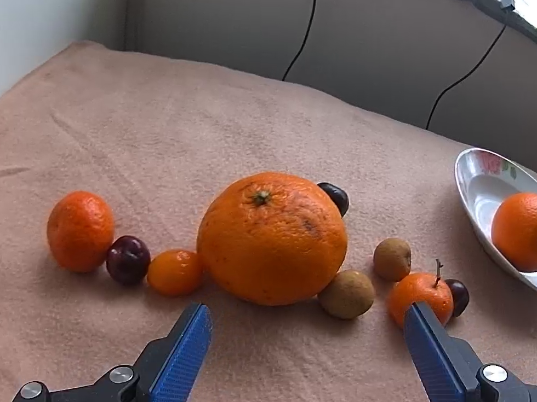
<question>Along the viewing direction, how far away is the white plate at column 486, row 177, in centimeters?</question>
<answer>31.0 cm</answer>
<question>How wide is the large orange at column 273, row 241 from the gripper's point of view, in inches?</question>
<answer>2.7 in</answer>
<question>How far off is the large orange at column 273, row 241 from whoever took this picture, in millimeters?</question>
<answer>141 mm</answer>
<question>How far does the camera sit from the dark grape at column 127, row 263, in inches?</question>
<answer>5.7 in</answer>
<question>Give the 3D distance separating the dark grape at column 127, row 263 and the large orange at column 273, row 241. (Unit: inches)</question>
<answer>2.9 in</answer>
